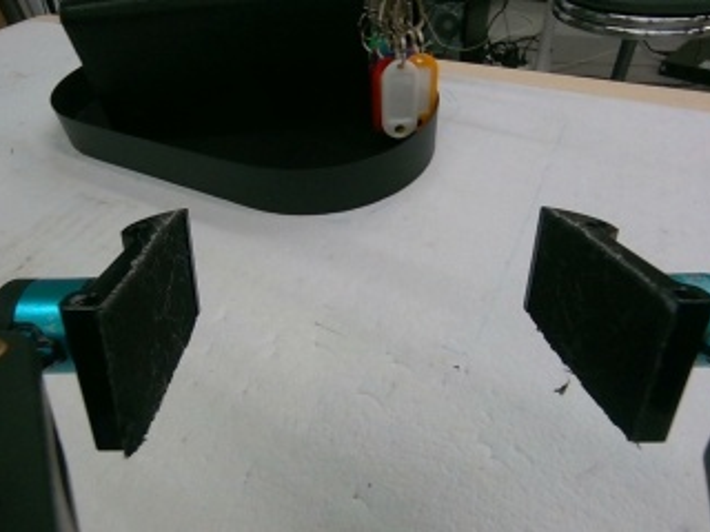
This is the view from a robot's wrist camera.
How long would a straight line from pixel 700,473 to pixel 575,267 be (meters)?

Straight line: 0.113 m.

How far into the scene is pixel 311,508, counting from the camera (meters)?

Somewhere near 0.156 m.

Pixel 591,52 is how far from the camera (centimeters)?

Close to 194.7 cm.

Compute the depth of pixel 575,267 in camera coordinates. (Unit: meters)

Pixel 575,267 sits about 0.097 m away.

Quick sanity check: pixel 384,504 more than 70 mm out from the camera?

Yes

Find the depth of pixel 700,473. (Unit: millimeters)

Depth: 160 mm.

